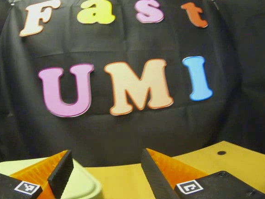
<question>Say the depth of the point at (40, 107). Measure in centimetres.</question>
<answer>63 centimetres.</answer>
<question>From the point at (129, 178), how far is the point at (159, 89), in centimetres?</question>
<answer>I get 51 centimetres.</answer>
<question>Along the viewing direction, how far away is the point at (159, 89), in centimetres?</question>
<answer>Around 73 centimetres.</answer>
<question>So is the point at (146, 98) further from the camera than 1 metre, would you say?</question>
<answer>No</answer>
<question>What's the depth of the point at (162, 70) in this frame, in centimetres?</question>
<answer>Roughly 73 centimetres.</answer>
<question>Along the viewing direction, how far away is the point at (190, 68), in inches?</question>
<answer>Close to 30 inches.</answer>
